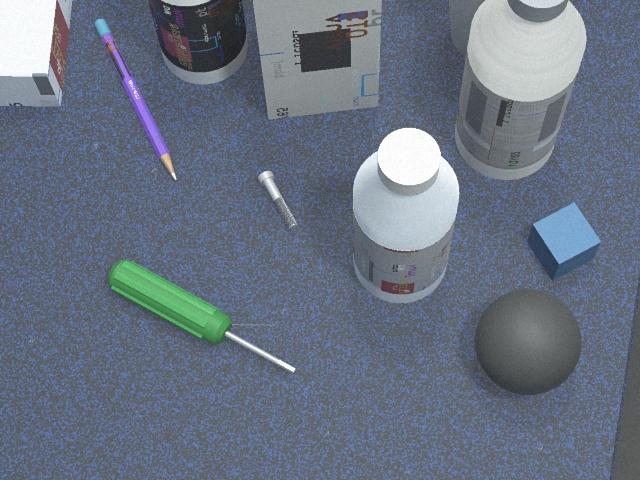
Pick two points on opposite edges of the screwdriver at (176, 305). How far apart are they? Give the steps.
Physical size ≈ 11.7 cm
Edge pixels: (111, 269), (294, 371)
Size in the image = √((294 − 111)² + (371 − 269)²) = 210 px
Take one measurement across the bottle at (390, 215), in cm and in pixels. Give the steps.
Physical size ≈ 5.2 cm
Edge pixels: (353, 215), (455, 215)
Size in the image = 455 − 353 = 102 px
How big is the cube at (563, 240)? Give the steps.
Physical size ≈ 3.6 cm
Edge pixels: (537, 257), (589, 225)
Size in the image = √((589 − 537)² + (257 − 225)²) = 61 px
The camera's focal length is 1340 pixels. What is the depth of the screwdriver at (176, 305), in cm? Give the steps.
Distance from the camera = focal length × physical size / size in the image = 1340 × 11.7 / 210 = 74.7 cm
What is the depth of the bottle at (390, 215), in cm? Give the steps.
Distance from the camera = focal length × physical size / size in the image = 1340 × 5.2 / 102 = 68.3 cm
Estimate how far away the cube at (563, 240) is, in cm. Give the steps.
Distance from the camera = focal length × physical size / size in the image = 1340 × 3.6 / 61 = 79.1 cm
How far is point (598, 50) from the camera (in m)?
0.816
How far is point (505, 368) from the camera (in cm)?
69.8
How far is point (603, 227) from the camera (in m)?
0.773
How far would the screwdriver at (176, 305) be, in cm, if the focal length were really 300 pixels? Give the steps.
Distance from the camera = focal length × physical size / size in the image = 300 × 11.7 / 210 = 16.7 cm
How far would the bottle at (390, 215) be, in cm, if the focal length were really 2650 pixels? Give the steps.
Distance from the camera = focal length × physical size / size in the image = 2650 × 5.2 / 102 = 135.1 cm
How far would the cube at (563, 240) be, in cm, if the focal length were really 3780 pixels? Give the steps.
Distance from the camera = focal length × physical size / size in the image = 3780 × 3.6 / 61 = 223.1 cm
